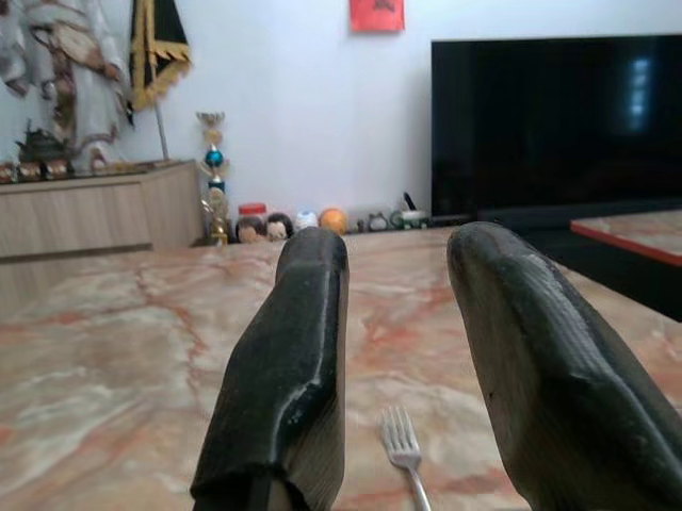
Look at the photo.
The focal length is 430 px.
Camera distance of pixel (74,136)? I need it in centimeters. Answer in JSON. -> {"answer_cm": 126.7}
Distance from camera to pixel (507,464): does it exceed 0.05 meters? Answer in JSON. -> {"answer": true}
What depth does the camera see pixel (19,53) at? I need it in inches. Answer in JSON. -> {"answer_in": 47.5}
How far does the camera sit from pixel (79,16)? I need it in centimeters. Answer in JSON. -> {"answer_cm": 121.8}
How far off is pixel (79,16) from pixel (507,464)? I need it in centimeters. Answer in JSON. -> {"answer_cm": 154.5}
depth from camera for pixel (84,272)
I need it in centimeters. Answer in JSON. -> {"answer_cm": 84.5}
